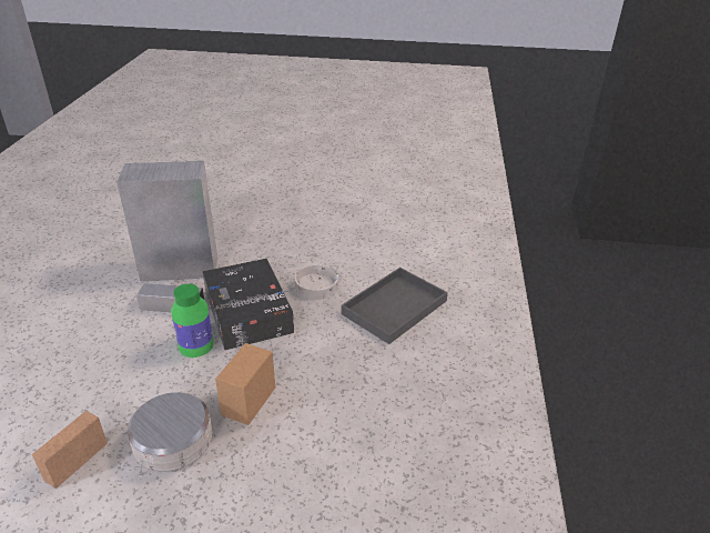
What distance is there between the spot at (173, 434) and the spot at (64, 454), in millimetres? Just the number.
107
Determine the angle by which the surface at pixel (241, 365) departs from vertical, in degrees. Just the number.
90
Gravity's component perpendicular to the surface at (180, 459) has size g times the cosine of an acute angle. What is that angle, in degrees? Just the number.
90
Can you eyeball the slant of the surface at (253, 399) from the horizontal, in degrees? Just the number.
90
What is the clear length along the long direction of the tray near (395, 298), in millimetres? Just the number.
122
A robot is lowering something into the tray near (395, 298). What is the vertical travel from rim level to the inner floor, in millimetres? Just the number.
13
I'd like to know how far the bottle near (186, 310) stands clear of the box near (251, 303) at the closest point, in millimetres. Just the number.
10
